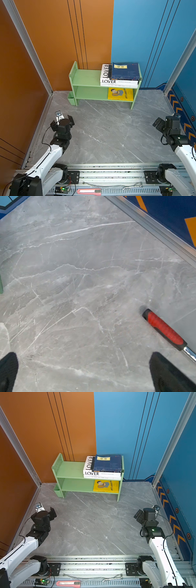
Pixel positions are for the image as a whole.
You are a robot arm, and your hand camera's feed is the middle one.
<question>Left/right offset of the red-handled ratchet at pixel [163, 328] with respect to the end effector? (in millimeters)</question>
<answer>right 124</answer>
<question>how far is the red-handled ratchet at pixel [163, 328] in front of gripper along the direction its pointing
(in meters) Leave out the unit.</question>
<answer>0.089</answer>
